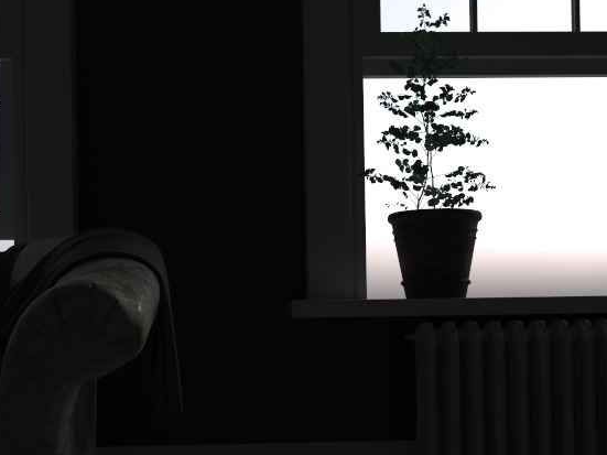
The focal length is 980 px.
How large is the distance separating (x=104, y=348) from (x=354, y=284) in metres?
1.79

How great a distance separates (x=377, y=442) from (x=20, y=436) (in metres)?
2.02

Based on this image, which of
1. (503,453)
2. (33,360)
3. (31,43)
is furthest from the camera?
(31,43)

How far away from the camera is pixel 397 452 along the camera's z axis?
13.1 ft

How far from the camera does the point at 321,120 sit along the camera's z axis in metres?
3.98

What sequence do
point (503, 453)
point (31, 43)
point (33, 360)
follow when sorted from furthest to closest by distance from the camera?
1. point (31, 43)
2. point (503, 453)
3. point (33, 360)

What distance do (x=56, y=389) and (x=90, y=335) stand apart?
153 mm

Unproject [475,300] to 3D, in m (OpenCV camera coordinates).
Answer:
(0.67, 0.28, 3.80)

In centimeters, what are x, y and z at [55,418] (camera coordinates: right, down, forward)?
(-60, 46, 231)

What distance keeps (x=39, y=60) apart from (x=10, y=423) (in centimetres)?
201

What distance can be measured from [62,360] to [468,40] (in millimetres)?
2422

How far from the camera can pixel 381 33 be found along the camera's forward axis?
4.07 meters

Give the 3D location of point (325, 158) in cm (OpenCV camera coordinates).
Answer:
(9, -28, 397)

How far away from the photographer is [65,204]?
3.87 meters

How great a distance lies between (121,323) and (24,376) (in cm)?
27

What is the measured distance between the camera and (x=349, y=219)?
3951 mm

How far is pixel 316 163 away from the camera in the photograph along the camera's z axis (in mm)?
3963

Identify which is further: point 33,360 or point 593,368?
point 593,368

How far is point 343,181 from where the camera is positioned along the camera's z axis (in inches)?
156

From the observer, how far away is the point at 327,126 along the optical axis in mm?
3978

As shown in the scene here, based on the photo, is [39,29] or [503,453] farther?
[39,29]

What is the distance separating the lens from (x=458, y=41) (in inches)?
161

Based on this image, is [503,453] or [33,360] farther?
[503,453]
